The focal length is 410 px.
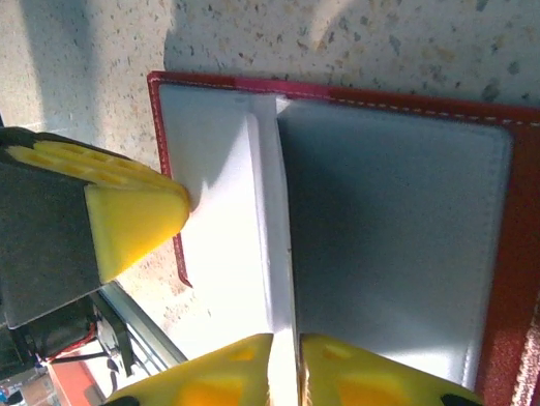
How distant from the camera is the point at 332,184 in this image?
11.2 centimetres

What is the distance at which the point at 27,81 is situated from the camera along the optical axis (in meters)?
0.370

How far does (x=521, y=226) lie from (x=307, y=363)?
50 mm

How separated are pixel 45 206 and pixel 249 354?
90 millimetres

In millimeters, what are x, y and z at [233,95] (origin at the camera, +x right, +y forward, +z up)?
(-12, 132, 35)

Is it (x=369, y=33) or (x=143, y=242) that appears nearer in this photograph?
(x=369, y=33)

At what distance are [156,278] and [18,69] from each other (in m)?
0.267

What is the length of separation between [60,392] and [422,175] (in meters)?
0.848

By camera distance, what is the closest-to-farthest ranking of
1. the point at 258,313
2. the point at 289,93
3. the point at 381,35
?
the point at 381,35 < the point at 289,93 < the point at 258,313

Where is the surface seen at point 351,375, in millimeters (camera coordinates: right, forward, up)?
(14, 70, -30)

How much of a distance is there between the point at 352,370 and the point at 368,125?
5.6 cm

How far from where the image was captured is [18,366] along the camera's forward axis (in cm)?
37.7

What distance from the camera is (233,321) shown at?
194 mm

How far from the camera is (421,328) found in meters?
0.104

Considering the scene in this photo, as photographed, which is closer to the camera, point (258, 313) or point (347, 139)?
point (347, 139)

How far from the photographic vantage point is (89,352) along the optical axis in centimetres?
55.4

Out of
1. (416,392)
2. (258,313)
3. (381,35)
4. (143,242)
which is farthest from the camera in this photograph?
(258,313)

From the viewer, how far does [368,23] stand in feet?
0.301

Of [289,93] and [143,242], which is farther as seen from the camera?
[143,242]

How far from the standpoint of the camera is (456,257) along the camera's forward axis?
0.294 ft

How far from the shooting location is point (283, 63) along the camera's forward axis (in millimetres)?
116

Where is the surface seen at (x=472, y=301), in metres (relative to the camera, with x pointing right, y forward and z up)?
(0.046, 0.090, -0.022)

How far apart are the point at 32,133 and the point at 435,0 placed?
0.162 meters
